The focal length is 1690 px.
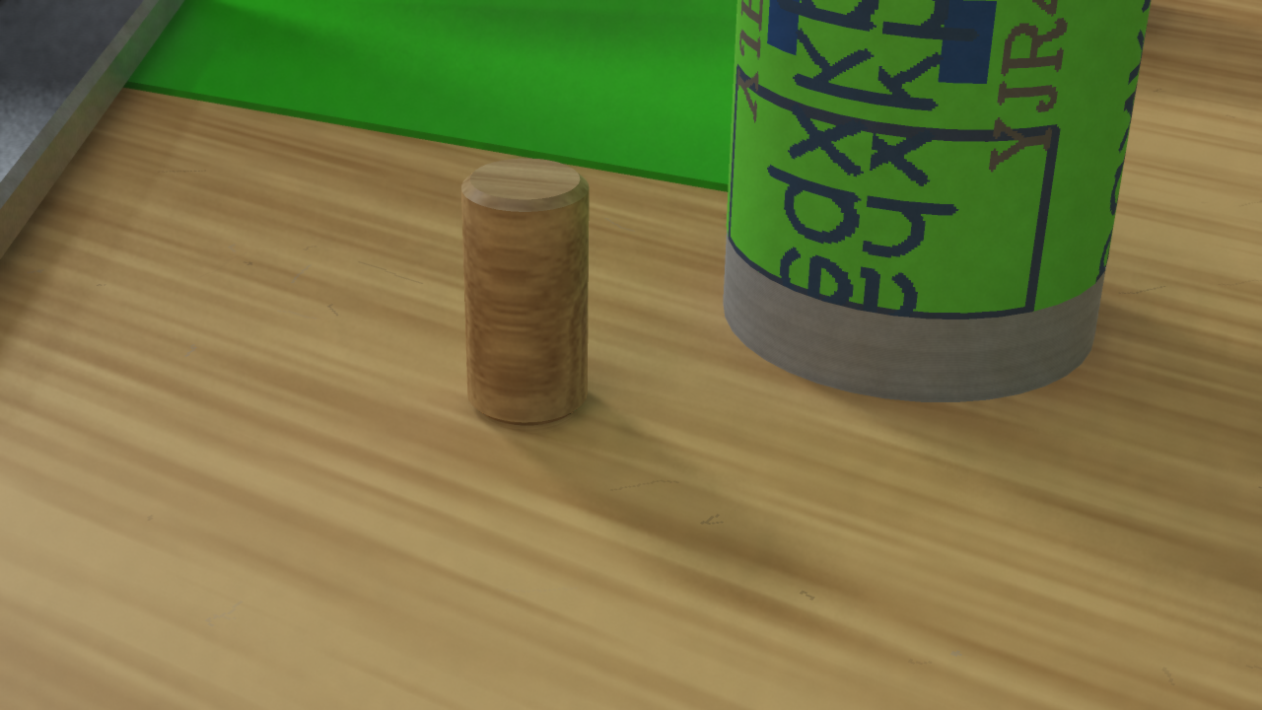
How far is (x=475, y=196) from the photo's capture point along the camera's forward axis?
248 mm

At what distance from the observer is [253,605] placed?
22.0 cm

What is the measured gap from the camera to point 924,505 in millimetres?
245

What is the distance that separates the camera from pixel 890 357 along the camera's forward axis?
0.269m

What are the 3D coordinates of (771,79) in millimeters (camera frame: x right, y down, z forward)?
(22, -43, 263)

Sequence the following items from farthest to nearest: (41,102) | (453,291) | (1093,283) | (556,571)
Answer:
(41,102), (453,291), (1093,283), (556,571)

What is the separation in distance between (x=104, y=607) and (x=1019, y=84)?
0.485 ft

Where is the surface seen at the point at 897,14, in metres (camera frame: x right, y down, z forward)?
(0.039, -0.049, 0.244)

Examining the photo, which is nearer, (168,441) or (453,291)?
(168,441)

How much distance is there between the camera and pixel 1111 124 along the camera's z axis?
0.858 feet

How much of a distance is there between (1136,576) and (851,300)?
0.208 ft

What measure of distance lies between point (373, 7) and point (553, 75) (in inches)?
2.92

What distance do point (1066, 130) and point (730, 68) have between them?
16.9 cm

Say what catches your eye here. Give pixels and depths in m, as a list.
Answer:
- cylinder (525,290): 0.250 m

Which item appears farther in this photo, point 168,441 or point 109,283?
point 109,283

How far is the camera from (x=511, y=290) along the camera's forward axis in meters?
0.251

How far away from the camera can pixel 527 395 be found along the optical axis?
0.259 metres

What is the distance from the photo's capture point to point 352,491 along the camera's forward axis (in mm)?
245
